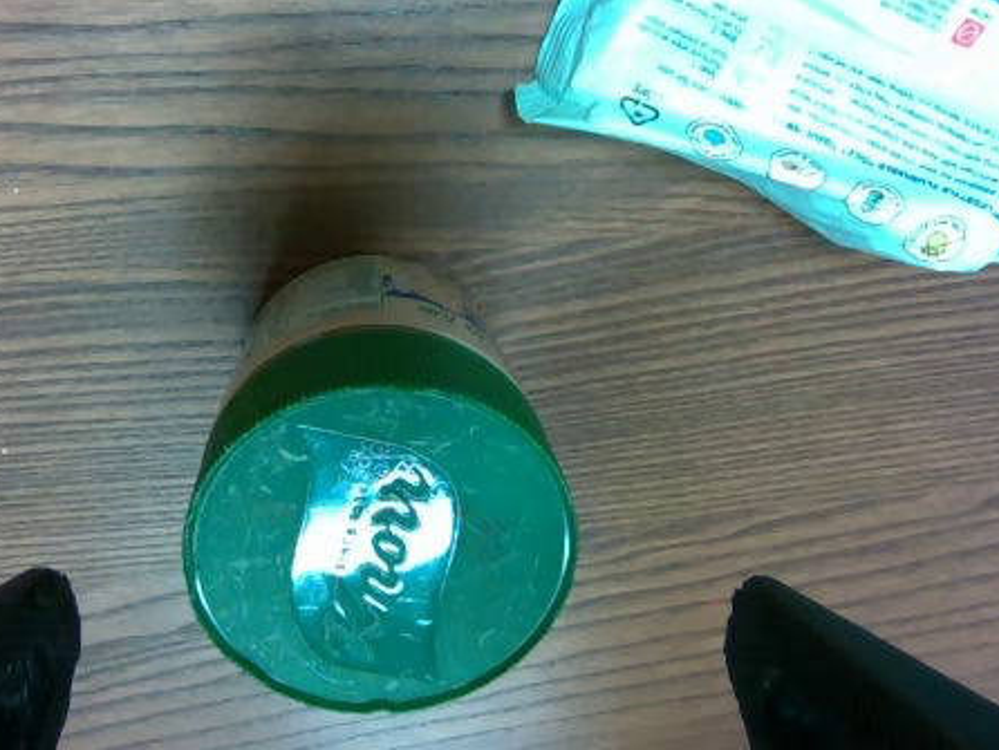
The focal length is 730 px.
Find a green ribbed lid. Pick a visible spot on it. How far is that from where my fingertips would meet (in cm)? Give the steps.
Where the fingertips would meet: pixel (407, 610), depth ≈ 9.5 cm
Green ribbed lid: pixel (381, 538), depth ≈ 11.6 cm
Ahead = object depth - fingertip depth = 11.6 - 9.5 = 2.1 cm
Right of the fingertips ≈ -0.4 cm
Down from the fingertips ≈ -0.4 cm
Total distance = sqrt(ahead^2 + right^2 + down^2) = sqrt(2.1^2 + (-0.4)^2 + (-0.4)^2) = 2.2 cm
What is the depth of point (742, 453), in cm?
21.5
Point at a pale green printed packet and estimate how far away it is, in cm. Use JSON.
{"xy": [890, 79], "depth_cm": 15.6}
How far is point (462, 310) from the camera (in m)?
0.155
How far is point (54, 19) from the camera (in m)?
0.161
